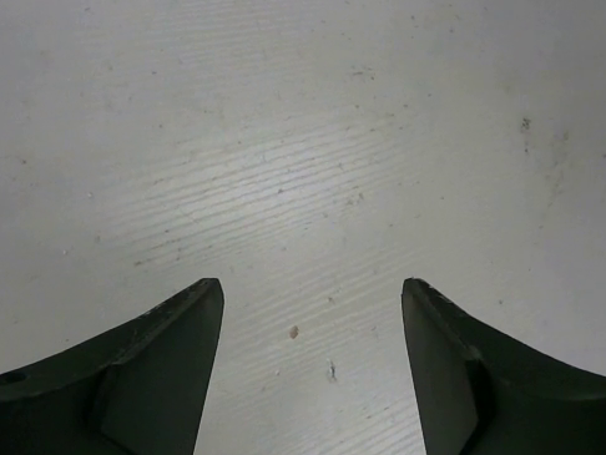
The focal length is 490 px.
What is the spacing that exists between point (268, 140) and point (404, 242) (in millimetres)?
90

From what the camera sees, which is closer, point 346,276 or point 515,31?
point 346,276

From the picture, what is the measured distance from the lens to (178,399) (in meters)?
0.111

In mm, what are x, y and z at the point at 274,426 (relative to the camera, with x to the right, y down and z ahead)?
(-13, 92, 223)

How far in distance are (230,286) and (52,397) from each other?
0.166 metres

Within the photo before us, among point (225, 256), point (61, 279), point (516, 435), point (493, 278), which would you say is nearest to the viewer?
point (516, 435)

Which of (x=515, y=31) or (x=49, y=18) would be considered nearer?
(x=49, y=18)

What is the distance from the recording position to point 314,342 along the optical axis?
0.237 m

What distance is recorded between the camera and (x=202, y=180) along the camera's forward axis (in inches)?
9.25

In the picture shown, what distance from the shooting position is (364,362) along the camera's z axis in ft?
0.795

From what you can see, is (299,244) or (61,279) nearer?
(61,279)

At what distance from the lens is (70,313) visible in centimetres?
20.7

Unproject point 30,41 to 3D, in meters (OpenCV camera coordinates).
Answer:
(-0.122, -0.083, 0.223)

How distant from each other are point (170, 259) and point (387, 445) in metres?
0.139

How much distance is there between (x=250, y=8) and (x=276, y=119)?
0.205ft

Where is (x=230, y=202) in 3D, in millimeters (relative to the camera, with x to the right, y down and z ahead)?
(-35, -12, 237)

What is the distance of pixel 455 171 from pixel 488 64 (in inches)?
3.14

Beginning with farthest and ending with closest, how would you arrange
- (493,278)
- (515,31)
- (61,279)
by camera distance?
1. (515,31)
2. (493,278)
3. (61,279)

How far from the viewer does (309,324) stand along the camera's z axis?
237 millimetres

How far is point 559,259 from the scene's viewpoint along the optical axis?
0.960 ft

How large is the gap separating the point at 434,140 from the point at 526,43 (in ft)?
0.360

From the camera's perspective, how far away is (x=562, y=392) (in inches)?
2.33

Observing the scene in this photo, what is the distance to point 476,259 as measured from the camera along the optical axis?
0.274m
